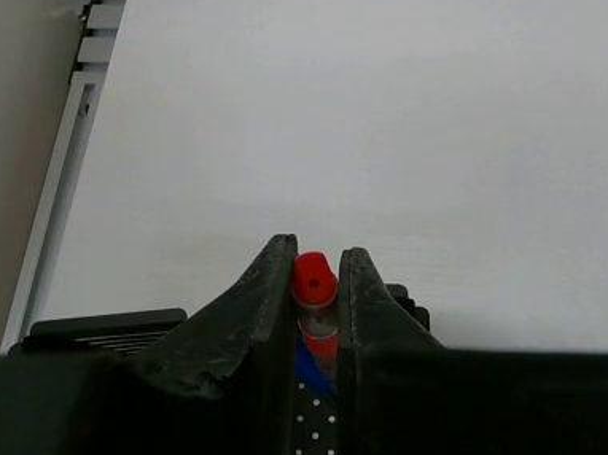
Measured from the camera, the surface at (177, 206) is 40 centimetres away.
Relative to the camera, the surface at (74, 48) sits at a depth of 48 centimetres.
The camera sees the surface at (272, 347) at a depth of 9 centimetres.
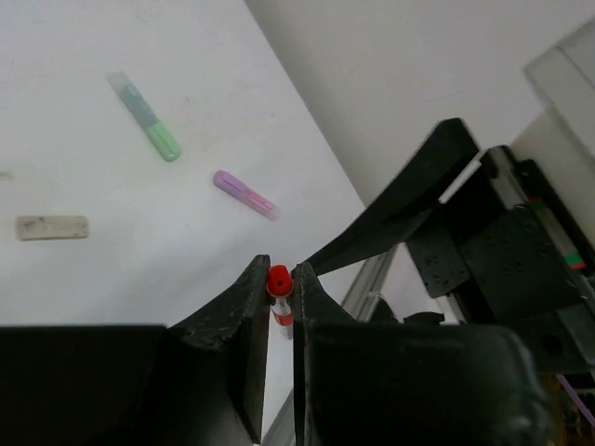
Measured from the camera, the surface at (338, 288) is 64 centimetres away.
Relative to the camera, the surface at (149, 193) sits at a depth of 42 centimetres.
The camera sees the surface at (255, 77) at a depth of 65 centimetres.
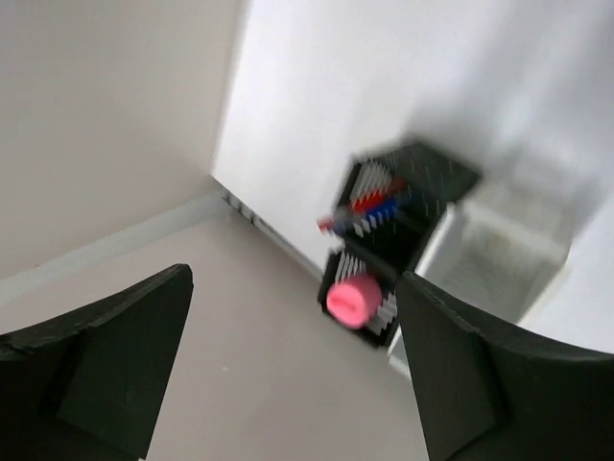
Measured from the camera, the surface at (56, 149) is 38 centimetres away.
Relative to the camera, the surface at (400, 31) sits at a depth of 35 centimetres.
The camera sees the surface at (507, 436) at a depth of 7 centimetres.
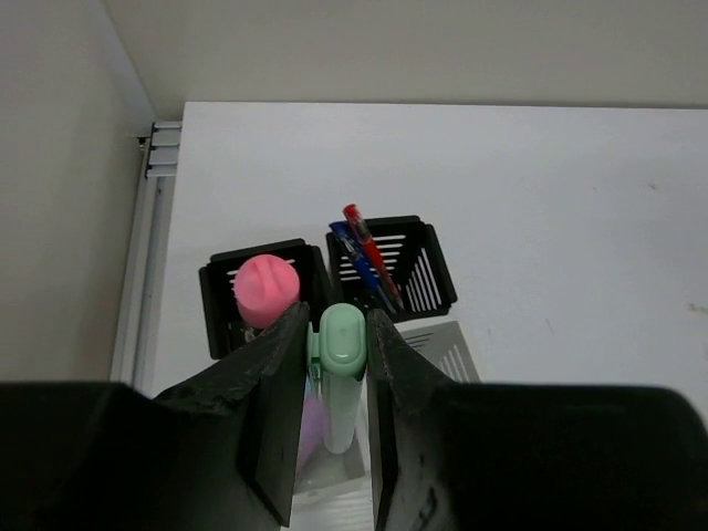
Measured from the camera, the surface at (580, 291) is 45 centimetres away.
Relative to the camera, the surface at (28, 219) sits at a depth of 30 centimetres.
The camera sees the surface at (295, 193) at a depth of 47 centimetres.
